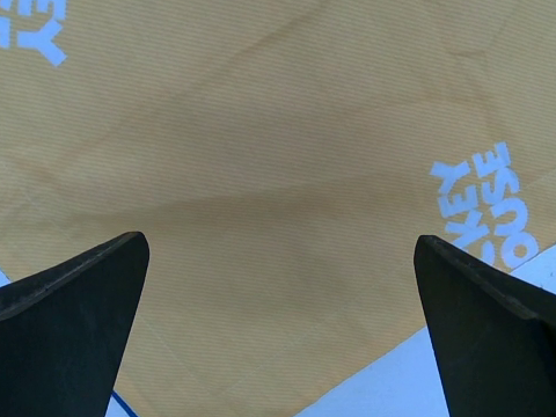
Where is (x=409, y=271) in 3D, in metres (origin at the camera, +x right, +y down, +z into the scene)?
(0.084, 0.040, 0.286)

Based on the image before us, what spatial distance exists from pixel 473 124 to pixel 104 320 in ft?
0.760

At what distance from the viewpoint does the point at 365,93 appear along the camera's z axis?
255 mm

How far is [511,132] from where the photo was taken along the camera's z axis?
269 mm

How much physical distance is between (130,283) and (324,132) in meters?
0.154

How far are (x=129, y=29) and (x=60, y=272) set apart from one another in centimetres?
17.2

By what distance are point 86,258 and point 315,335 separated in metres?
0.199

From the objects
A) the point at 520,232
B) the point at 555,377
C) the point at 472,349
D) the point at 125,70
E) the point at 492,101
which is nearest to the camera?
the point at 555,377

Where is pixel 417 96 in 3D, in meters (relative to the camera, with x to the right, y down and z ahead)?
(0.081, -0.065, 0.258)

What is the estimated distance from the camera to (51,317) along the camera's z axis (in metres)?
0.096

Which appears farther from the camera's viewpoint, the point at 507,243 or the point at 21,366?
the point at 507,243

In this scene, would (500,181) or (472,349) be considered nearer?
(472,349)

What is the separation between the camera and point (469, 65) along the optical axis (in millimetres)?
256

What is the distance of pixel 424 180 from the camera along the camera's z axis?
0.270m

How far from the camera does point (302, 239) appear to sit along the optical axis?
274mm

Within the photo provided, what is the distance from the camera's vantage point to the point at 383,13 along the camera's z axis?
0.803 ft

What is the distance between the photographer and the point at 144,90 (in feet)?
0.805

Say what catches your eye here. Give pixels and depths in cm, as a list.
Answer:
- placemat [279,80]: 25.0 cm
